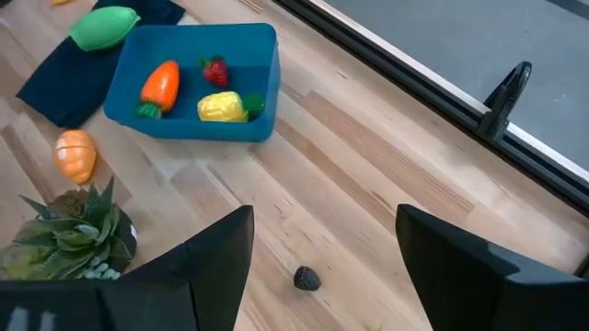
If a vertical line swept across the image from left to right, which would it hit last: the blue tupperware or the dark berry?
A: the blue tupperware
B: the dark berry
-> B
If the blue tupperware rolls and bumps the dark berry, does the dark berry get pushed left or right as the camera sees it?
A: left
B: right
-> B
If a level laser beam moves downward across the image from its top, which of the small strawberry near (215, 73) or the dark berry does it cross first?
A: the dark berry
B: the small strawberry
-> B
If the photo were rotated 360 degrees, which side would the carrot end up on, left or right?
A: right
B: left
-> B
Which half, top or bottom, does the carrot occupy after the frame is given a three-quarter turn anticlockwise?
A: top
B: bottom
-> A
